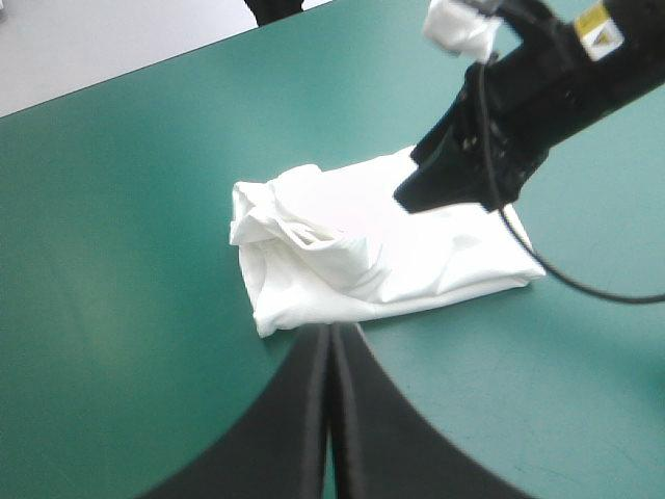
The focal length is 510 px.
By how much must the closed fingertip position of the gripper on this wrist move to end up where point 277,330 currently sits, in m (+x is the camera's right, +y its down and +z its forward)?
(-0.048, 0.066, 0.353)

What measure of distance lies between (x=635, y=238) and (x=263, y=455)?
19.62 inches

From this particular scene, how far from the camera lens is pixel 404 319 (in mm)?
464

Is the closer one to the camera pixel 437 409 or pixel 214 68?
pixel 437 409

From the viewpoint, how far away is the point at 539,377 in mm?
430

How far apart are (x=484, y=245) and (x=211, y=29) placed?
1.651 metres

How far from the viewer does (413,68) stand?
59.1 cm

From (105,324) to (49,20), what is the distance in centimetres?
192.0

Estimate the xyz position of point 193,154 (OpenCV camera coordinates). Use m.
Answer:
(-0.149, -0.077, 0.572)

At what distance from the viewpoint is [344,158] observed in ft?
1.797

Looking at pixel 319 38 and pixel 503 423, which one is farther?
pixel 319 38

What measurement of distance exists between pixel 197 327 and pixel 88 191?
0.209 meters

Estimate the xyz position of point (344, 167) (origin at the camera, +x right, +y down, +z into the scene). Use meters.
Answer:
(0.017, -0.059, 0.539)

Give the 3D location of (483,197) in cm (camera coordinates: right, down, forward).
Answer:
(10.3, -1.8, 34.0)

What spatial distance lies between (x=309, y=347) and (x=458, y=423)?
0.366 m

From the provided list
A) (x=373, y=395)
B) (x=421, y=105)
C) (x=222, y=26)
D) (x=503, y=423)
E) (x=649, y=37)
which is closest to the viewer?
(x=373, y=395)

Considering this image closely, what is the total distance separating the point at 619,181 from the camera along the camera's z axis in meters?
0.500

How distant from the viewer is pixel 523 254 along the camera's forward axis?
47.2 cm

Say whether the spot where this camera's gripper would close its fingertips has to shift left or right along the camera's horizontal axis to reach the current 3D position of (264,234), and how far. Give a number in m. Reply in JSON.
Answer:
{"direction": "left", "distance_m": 0.061}

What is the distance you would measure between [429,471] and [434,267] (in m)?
0.418

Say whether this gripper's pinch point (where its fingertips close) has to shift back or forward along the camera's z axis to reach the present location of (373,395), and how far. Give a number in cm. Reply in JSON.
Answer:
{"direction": "back", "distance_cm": 3.6}

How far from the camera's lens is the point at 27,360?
1.600ft

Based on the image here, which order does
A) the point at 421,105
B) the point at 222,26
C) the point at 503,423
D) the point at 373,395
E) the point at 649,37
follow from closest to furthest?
the point at 373,395
the point at 649,37
the point at 503,423
the point at 421,105
the point at 222,26

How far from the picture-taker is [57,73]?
1855mm

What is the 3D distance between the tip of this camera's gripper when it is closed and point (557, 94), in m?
0.243

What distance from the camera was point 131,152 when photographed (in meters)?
0.583
